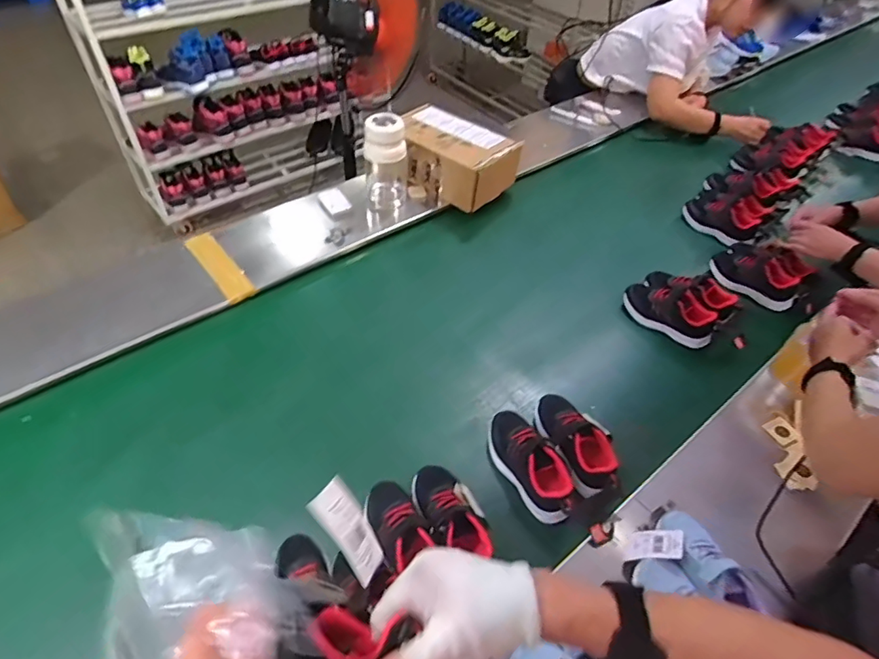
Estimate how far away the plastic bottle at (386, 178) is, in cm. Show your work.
Edges: (378, 113), (383, 227)
Actual size across the view ≈ 28.6 cm
Size in the image = √((383 - 378)² + (227 - 113)²) = 114 px
Focal length ≈ 520 px
Distance = focal length × actual size / size in the image = 520 × 28.6 / 114 = 130.5 cm
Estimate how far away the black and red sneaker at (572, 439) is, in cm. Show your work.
Edges: (548, 394), (610, 486)
Actual size across the view ≈ 18.7 cm
Size in the image = √((610 - 548)² + (486 - 394)²) = 111 px
Distance = focal length × actual size / size in the image = 520 × 18.7 / 111 = 87.6 cm
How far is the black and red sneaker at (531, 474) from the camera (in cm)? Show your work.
Edges: (492, 417), (568, 515)
Actual size across the view ≈ 20.1 cm
Size in the image = √((568 - 492)² + (515 - 417)²) = 124 px
Distance = focal length × actual size / size in the image = 520 × 20.1 / 124 = 84.3 cm
